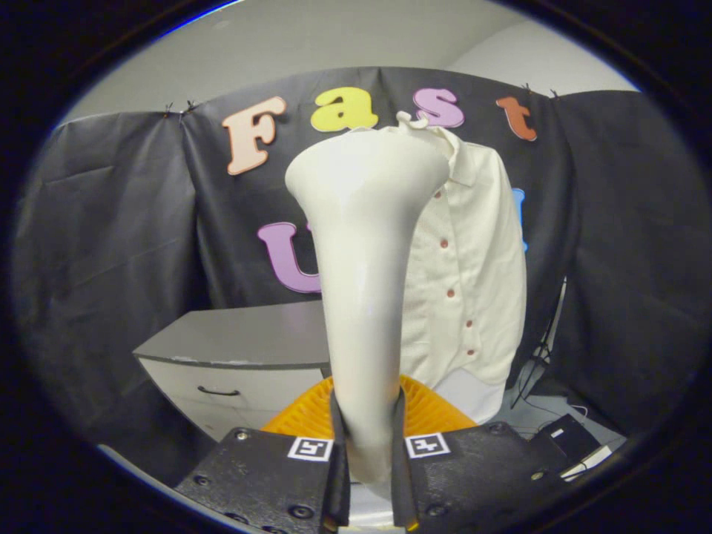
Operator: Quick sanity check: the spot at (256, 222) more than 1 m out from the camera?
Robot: nope
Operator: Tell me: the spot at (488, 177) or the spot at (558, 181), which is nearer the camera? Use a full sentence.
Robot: Between the spot at (488, 177) and the spot at (558, 181), the one more in the foreground is the spot at (488, 177).
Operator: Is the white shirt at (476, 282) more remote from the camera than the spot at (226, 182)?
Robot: nope
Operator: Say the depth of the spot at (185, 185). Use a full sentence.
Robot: The spot at (185, 185) has a depth from the camera of 0.689 m.
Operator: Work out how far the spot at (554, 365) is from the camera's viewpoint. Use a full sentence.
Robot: The estimated depth of the spot at (554, 365) from the camera is 0.925 m.
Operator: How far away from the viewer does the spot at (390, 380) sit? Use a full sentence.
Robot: The distance between the lens and the spot at (390, 380) is 0.098 m.
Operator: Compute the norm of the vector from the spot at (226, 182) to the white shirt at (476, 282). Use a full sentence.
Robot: The spot at (226, 182) and the white shirt at (476, 282) sit about 0.867 m from each other.
